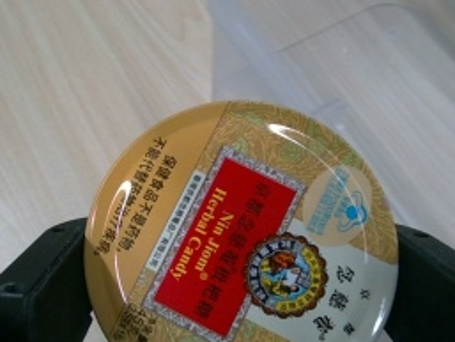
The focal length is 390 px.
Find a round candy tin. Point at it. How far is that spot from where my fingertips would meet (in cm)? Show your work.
Where the fingertips would meet: pixel (224, 242), depth ≈ 11.2 cm
Round candy tin: pixel (243, 243), depth ≈ 8.1 cm
Ahead = object depth − fingertip depth = 8.1 − 11.2 = -3.1 cm
Right of the fingertips ≈ 0.2 cm
Down from the fingertips ≈ -0.2 cm
Distance = √(ahead² + right² + down²) = √((-3.1)² + 0.2² + (-0.2)²) = 3.1 cm
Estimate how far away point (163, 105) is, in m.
0.261
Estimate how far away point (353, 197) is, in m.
0.082
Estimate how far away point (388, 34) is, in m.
0.277
